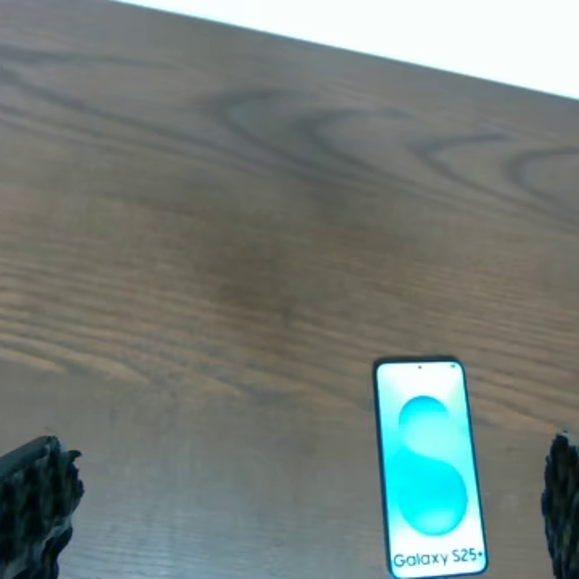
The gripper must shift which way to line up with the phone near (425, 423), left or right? Right.
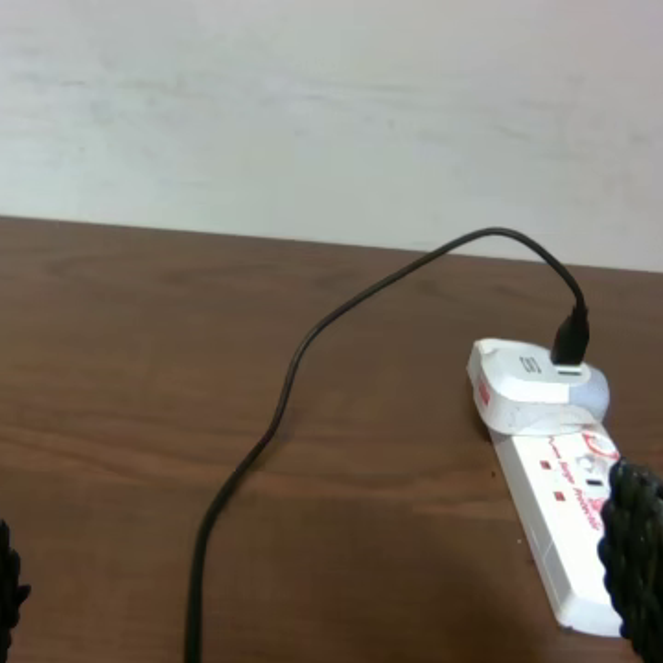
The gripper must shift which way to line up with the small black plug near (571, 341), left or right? Right.
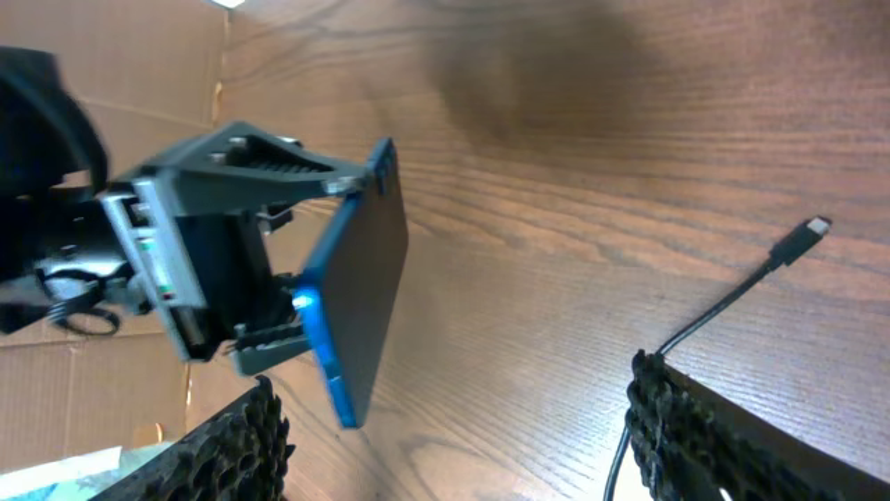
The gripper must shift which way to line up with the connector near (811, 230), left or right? Right.
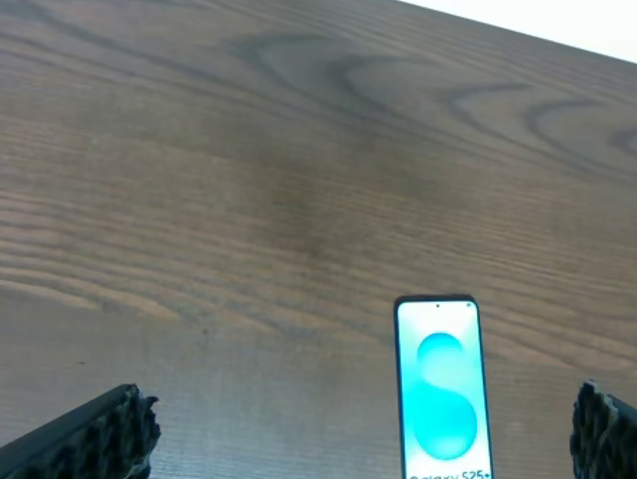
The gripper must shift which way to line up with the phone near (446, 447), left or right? Right.
